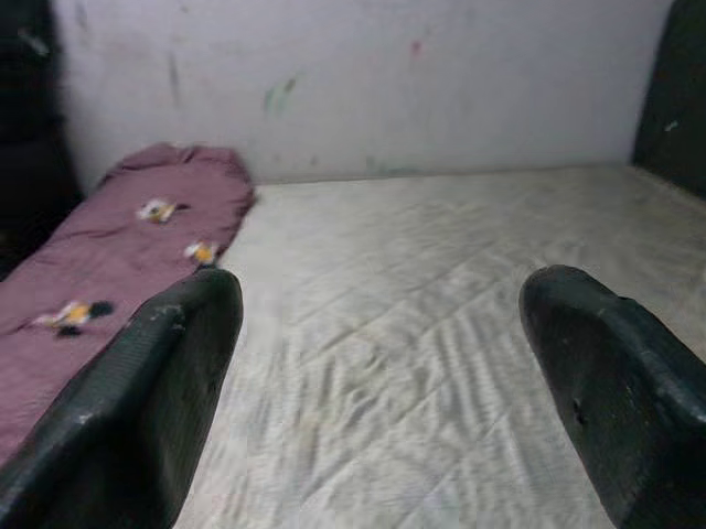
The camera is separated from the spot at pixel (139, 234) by 110.0 centimetres.
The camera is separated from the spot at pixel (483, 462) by 55.5 centimetres.
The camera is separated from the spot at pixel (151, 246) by 103.8 centimetres.
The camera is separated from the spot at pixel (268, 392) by 67.6 centimetres.
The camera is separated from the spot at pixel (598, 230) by 105.8 centimetres.
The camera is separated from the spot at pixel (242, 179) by 133.6 centimetres.
